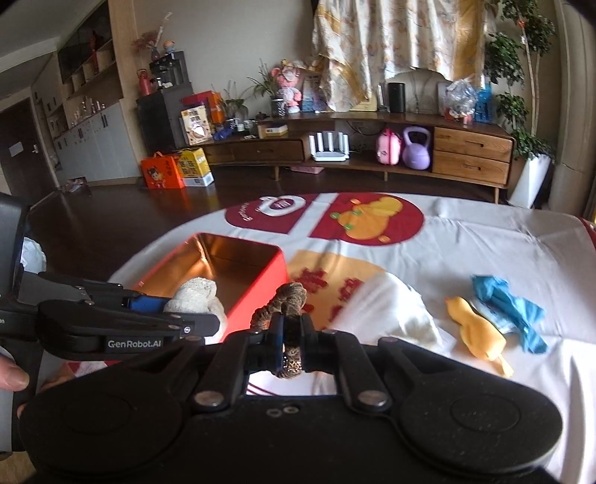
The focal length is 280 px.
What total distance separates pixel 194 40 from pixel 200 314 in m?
2.622

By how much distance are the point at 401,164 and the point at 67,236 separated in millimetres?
2899

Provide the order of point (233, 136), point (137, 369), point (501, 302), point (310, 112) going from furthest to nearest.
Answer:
point (233, 136) → point (310, 112) → point (501, 302) → point (137, 369)

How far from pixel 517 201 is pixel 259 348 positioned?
1954 millimetres

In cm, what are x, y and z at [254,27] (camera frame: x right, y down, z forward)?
(-28.5, -173.7, 158.8)

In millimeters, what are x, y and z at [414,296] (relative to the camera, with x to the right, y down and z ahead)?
(155, 54, 328)

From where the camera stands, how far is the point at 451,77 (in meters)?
1.239

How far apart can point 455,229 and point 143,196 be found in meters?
2.568

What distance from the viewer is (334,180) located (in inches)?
75.26

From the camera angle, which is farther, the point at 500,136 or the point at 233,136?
the point at 233,136

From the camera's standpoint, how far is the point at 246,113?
207.9cm

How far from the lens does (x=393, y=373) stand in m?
0.069

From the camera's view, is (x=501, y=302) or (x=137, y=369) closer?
(x=137, y=369)

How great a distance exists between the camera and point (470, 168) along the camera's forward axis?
4.427 feet

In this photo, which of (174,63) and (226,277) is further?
(174,63)

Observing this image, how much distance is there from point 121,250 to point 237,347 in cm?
188.9

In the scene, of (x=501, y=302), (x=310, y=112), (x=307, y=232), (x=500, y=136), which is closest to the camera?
(x=501, y=302)

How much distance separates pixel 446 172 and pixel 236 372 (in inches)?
68.74

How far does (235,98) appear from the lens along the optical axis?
6.745 ft

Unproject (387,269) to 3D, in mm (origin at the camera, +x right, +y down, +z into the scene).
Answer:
(153, 25, 426)

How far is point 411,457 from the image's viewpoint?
0.123 feet

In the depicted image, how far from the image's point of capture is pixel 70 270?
4.976 ft

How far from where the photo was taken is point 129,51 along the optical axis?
186.5 cm
